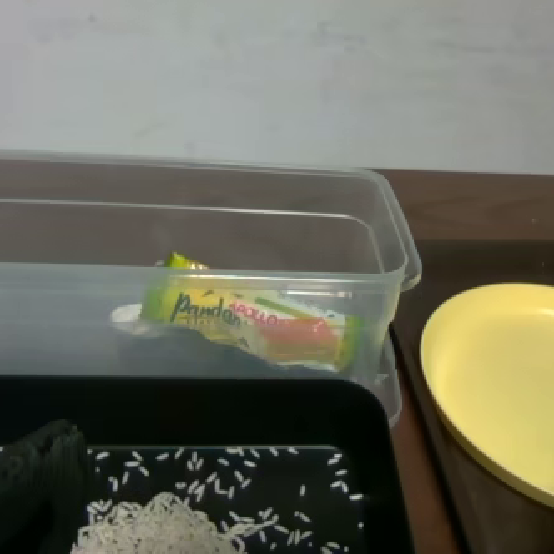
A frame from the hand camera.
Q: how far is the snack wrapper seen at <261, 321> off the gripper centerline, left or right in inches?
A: 1.1 inches left
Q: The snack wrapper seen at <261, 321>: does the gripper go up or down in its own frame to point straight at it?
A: down
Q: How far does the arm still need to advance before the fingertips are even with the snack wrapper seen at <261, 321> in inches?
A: ~6.0 inches
